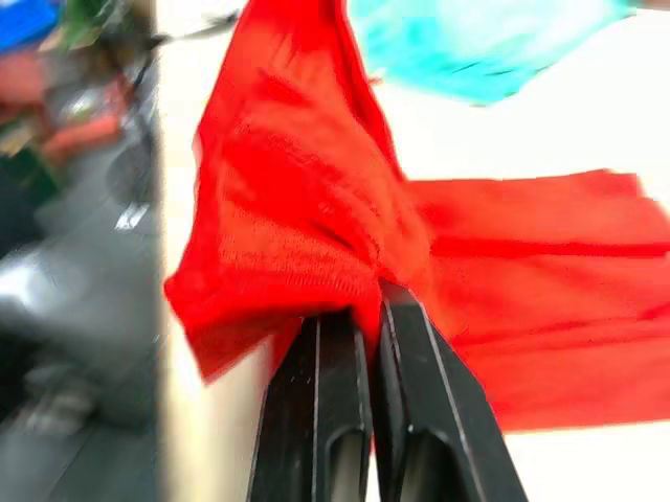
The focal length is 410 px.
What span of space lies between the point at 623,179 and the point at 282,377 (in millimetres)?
309

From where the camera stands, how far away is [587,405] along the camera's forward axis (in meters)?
0.186

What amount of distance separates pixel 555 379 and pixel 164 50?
467mm

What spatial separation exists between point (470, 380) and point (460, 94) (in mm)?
355

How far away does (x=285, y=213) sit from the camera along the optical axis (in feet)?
0.303

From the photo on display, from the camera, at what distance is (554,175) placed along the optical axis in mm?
295

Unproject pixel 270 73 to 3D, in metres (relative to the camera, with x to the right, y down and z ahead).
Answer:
(-0.020, -0.053, 0.125)

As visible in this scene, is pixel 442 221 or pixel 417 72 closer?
pixel 442 221

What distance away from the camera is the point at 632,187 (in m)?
0.276

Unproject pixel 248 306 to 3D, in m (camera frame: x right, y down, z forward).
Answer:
(-0.016, 0.011, 0.077)

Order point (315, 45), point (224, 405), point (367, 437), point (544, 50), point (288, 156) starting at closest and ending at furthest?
point (367, 437) < point (288, 156) < point (315, 45) < point (224, 405) < point (544, 50)

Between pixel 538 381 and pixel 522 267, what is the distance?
0.068 m

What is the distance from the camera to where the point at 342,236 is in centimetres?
8.7

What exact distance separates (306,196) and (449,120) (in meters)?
0.291

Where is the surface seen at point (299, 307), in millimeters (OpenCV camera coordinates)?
(-6, 11, 74)

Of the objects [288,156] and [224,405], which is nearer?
[288,156]

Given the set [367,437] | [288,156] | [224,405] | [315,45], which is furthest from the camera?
[224,405]

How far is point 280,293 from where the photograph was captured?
0.240 ft

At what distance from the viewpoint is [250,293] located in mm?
75

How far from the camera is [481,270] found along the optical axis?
0.237m

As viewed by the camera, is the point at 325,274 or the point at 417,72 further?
the point at 417,72

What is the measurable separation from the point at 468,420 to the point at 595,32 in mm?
511

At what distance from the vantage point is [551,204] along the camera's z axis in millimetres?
265
